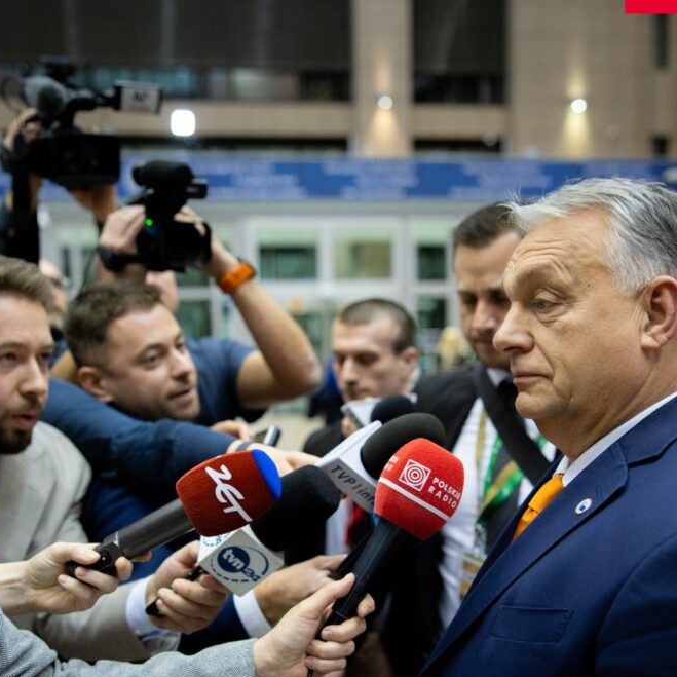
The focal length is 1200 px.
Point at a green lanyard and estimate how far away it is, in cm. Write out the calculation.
Position in the image: (501, 478)
Endpoints: (487, 412), (496, 510)
Apparent span = sqrt((496 - 487)**2 + (510 - 412)**2) = 98 px
Physical span ~ 16.8 cm
Depth = focal length * physical span / apparent span = 1200 * 16.8 / 98 = 205.7 cm
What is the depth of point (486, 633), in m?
1.43
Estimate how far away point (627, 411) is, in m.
1.46
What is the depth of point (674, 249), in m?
1.43
